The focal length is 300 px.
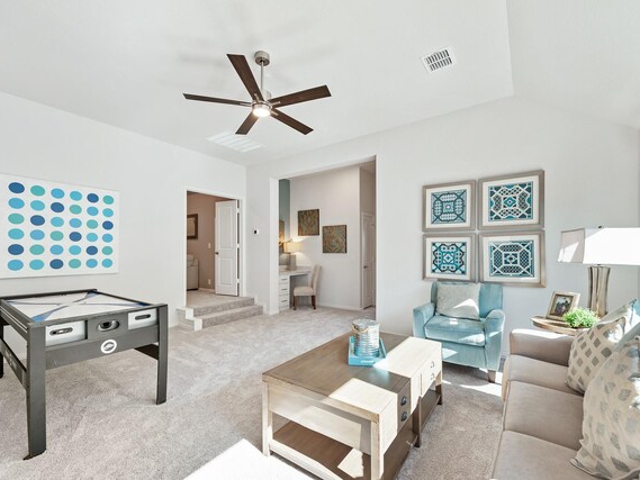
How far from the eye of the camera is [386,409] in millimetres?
1433

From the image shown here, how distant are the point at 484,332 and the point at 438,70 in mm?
2445

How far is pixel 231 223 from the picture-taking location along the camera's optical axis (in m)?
6.00

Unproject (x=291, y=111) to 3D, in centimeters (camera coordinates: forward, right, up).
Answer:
(367, -35, 155)

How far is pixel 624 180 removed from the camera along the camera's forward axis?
2.87 meters

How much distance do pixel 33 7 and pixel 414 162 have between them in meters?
3.82

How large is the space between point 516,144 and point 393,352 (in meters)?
2.74

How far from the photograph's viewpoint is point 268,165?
5.65 m

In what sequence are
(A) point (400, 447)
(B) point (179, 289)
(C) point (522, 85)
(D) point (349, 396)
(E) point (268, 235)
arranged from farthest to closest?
(E) point (268, 235) > (B) point (179, 289) > (C) point (522, 85) > (A) point (400, 447) > (D) point (349, 396)

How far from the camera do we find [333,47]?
8.30 feet

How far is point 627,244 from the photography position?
215 centimetres

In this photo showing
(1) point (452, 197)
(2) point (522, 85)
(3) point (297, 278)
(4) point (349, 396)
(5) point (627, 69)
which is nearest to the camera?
(4) point (349, 396)

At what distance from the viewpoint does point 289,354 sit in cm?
346

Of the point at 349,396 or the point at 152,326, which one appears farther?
the point at 152,326

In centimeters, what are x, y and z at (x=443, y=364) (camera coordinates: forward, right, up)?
(321, 129, -131)

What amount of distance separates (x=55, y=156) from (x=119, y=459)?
3.49 metres

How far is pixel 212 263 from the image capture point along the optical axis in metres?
7.26

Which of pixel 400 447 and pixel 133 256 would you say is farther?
pixel 133 256

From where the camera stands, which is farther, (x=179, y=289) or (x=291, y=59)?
(x=179, y=289)

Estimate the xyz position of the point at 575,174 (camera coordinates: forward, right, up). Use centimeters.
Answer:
(307, 252, 64)

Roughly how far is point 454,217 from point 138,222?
168 inches

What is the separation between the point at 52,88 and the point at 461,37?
394 centimetres

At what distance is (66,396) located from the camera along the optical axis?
2.41 metres
